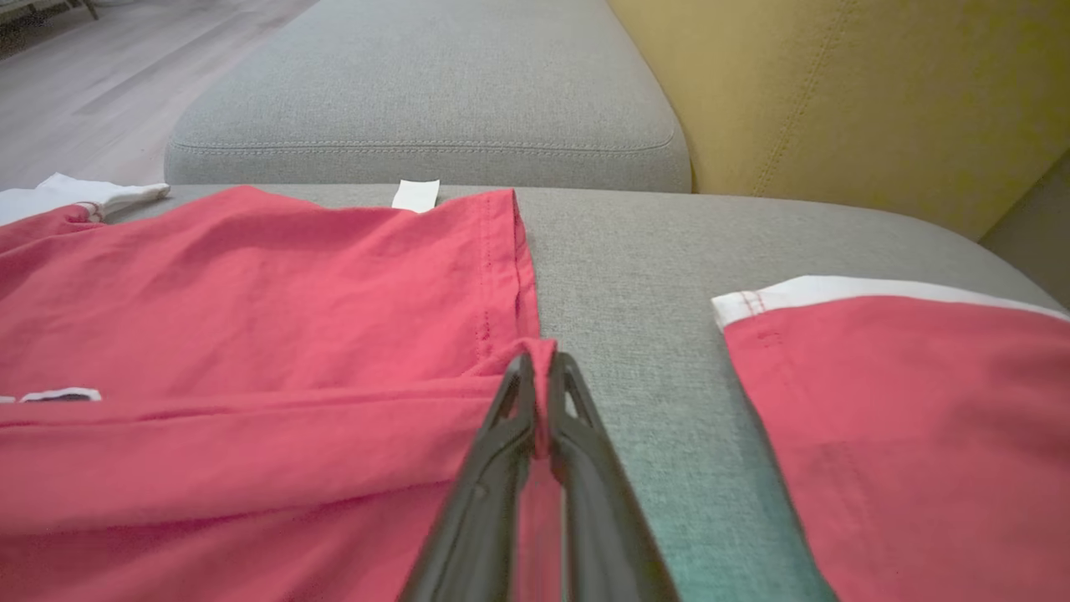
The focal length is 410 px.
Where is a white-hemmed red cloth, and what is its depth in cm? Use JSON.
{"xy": [904, 417], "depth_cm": 11.2}
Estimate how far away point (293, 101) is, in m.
0.392
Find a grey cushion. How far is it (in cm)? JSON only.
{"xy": [652, 268], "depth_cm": 20.8}
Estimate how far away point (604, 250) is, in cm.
21.7
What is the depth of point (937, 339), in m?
0.132
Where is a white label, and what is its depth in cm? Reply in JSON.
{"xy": [417, 195], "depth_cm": 25.6}
